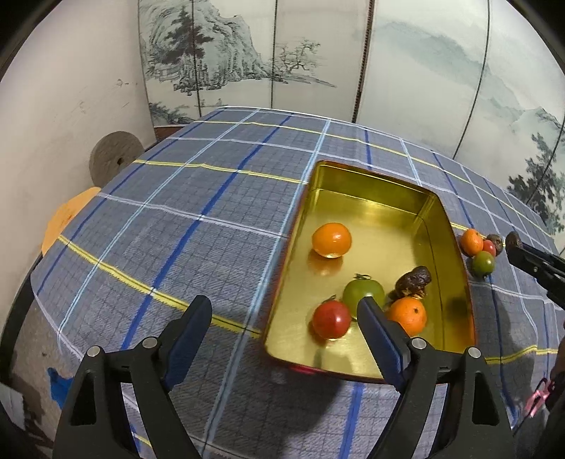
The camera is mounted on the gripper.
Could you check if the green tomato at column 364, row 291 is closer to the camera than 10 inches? yep
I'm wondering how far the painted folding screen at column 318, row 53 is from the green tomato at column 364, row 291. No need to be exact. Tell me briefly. ~39 inches
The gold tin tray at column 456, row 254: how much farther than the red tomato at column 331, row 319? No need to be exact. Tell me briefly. My estimate is 1 inch.
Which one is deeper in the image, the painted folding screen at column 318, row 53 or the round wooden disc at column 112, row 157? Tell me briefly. That would be the round wooden disc.
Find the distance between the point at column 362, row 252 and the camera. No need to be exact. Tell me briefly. I'd say 9 inches.
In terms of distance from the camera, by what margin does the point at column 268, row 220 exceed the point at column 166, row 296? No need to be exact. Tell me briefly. Roughly 3 inches farther from the camera.
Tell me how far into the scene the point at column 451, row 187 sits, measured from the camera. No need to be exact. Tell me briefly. Roughly 14 inches.
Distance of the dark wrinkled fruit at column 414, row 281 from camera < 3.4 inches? nope
